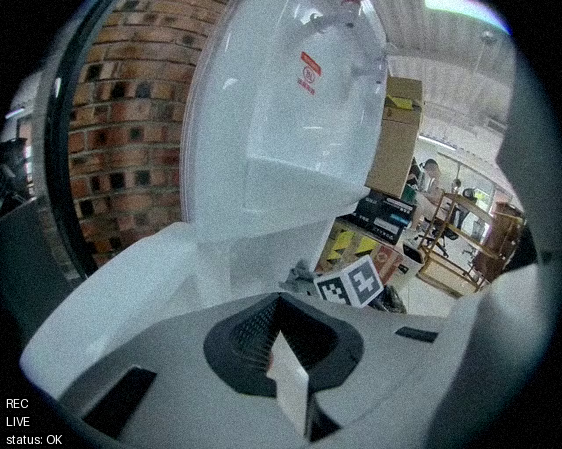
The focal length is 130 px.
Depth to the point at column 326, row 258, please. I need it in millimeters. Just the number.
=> 528
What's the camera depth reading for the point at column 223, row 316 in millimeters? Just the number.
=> 64
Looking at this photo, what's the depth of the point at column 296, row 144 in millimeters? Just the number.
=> 132
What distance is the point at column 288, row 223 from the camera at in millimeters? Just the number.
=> 122
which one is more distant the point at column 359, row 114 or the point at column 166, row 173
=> point at column 166, row 173
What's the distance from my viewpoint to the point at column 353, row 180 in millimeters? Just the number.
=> 239
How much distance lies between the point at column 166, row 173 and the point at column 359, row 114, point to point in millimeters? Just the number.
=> 494
